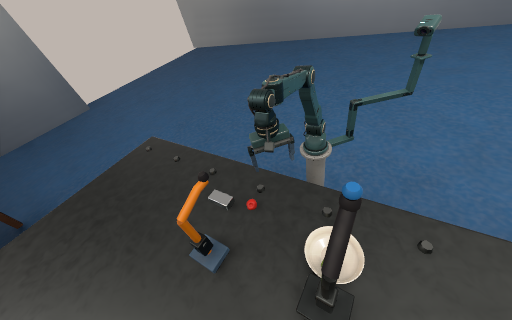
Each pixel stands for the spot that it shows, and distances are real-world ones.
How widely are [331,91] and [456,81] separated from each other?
1703 millimetres

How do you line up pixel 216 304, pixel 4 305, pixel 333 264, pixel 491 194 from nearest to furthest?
pixel 333 264, pixel 216 304, pixel 4 305, pixel 491 194

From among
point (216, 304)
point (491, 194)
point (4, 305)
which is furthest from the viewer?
point (491, 194)

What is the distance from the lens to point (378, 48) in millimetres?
4329

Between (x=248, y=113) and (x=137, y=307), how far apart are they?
3033 millimetres

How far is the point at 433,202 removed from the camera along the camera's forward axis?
5.535 ft

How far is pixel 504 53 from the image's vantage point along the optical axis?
124.21 inches

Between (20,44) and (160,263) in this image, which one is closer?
(160,263)

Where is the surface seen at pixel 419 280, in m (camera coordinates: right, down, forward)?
(0.511, 0.377, 0.617)

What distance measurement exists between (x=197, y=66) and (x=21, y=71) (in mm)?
3879

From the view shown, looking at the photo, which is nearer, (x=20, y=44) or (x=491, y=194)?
(x=491, y=194)

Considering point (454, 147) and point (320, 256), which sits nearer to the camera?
point (320, 256)

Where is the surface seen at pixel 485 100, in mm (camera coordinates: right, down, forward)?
(2865, -743, 2463)

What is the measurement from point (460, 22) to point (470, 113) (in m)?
3.484

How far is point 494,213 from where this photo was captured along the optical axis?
1.532 metres

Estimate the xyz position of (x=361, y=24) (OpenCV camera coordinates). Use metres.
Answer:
(2.697, -3.464, 5.044)

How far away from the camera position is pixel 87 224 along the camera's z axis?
107.0 cm

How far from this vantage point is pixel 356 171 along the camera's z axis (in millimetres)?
2081

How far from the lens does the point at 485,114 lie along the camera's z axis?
2.294 metres

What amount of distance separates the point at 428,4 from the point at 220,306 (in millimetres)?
6505

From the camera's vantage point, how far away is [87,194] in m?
1.255

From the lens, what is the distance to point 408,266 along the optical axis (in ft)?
2.127

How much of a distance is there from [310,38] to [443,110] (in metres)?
4.565
